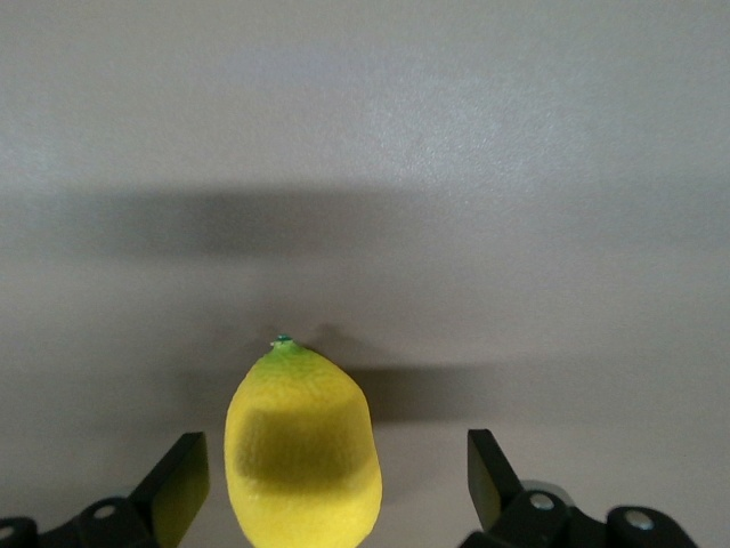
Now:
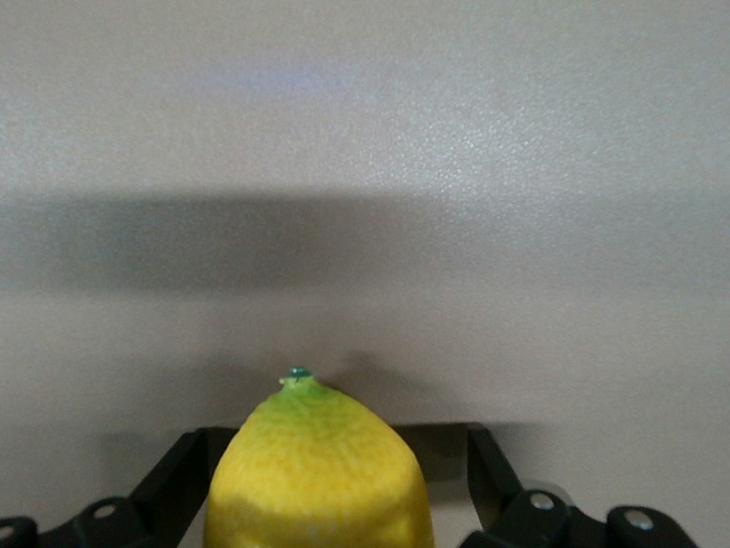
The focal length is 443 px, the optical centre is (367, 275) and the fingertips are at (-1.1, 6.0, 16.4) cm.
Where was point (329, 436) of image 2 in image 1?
[301, 376]
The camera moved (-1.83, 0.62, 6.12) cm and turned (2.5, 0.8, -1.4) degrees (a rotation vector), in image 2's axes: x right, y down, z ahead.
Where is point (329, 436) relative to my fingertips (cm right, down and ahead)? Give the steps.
Match in image 1: (301, 376)
Lens distortion: small
Without the rotation = (301, 376) rotated by (-2.5, -0.8, 1.4) degrees = (291, 395)
Disparity in y = 395 - 436 = -41 px
Pixels from centre = 395 - 275 = 120 px
Depth = (focal length * move down - pixels from centre * move ahead) / disparity = (443 * 0.62 - 120 * 6.12) / (-41) = (274.66 - 734.4) / (-41) = -459.74 / (-41) = 11.2 cm
Right of the camera = (x - centre x) * depth / focal length = (329 - 367) * 11.2 / 443 = -1.0 cm
Down from the camera = (y - centre y) * depth / focal length = (436 - 275) * 11.2 / 443 = 4.1 cm
Offset = (right, down, depth) - fingertips = (-1.0, 4.1, 11.2) - (-1.1, 6.0, 16.4) = (0.1, -1.9, -5.2) cm
Is that point where the fingertips would close? no
